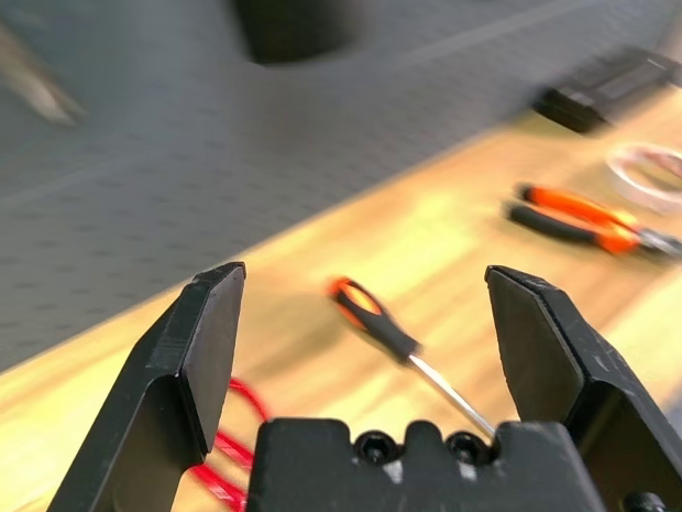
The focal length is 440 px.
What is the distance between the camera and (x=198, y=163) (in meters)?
0.300

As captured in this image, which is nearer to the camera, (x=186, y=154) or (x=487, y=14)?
(x=186, y=154)

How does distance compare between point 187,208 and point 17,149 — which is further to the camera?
point 187,208

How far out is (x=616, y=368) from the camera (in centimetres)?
7.9

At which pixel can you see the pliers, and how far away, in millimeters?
(584, 211), 401 millimeters

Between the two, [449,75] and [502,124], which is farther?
[502,124]

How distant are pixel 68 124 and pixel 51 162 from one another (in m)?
0.024

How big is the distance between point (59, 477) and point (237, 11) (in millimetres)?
276

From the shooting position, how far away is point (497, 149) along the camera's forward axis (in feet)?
1.596

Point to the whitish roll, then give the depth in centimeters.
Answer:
(655, 173), 45.4 centimeters

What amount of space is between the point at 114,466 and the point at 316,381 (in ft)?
0.795

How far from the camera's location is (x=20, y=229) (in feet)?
0.828

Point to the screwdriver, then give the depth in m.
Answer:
[392,345], 0.310 m

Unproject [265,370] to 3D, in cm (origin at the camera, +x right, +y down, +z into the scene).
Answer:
(-5.4, 8.1, 30.5)

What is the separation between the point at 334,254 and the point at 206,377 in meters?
0.290

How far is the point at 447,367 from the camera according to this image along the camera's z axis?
0.304 meters

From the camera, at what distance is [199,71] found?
263 mm

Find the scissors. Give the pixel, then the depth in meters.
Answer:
[232,454], 0.261 meters

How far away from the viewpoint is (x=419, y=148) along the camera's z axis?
0.442 m

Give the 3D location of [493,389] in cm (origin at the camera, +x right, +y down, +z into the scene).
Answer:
(10.2, 9.0, 29.2)

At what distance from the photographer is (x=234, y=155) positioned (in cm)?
31.4
